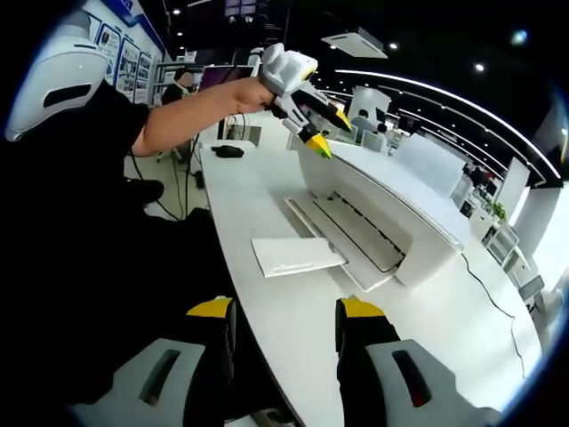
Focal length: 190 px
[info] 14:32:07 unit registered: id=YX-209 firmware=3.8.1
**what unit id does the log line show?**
the unit id is YX-209.

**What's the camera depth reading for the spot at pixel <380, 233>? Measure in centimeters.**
37cm or so.

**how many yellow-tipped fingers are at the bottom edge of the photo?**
there are two of them.

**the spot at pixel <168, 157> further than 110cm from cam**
Yes.

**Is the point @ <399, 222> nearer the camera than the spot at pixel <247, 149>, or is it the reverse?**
the point @ <399, 222>

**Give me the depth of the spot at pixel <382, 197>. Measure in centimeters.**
Roughly 26cm.

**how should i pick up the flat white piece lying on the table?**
pinch it gently by an edge

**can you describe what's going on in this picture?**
someone in dark clothes is reaching over a white table in an office, holding a gripper with yellow tips. a big white box-like thing with a long opening sits on the table, with a flat white piece in front of it. there are posters on the wall at the left and strips of light on a dark ceiling.

